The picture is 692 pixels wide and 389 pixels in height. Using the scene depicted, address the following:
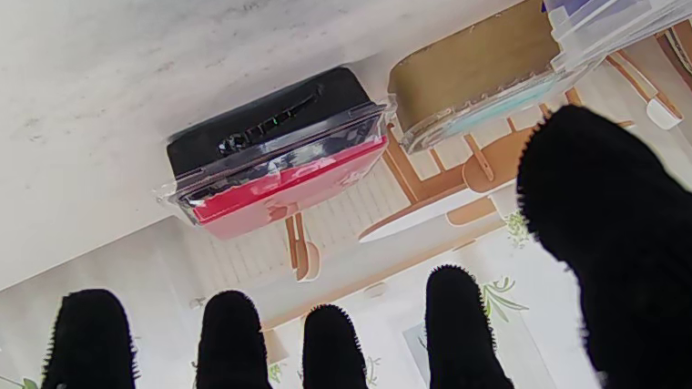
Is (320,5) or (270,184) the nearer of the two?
(320,5)

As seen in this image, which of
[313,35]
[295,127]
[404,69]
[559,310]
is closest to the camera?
[313,35]

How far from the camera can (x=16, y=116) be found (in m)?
0.220

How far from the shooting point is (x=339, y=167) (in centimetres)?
33.5

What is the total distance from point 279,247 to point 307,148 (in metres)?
0.329

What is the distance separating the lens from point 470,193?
637 mm

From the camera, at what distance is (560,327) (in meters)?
0.596

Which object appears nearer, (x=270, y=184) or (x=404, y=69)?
(x=270, y=184)

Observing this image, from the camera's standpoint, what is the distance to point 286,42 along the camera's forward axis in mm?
265

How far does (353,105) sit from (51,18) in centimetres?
18.4

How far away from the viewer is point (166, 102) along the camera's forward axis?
271 millimetres

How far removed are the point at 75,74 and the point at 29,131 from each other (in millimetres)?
50

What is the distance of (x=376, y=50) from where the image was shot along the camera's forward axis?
336 mm

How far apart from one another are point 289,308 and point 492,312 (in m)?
0.249

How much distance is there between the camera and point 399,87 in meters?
0.396

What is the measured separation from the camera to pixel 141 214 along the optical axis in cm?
48.5

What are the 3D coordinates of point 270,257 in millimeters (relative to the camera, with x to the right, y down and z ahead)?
(-91, 78, 622)

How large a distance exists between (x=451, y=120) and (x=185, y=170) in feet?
0.654

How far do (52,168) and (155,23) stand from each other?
0.448 ft

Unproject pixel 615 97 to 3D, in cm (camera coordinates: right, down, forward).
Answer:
(39.5, -14.1, 70.5)

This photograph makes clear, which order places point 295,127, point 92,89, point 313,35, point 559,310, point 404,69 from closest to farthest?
point 92,89
point 313,35
point 295,127
point 404,69
point 559,310

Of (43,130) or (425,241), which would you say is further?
(425,241)

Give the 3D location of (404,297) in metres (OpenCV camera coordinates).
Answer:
(0.074, 0.128, 0.609)
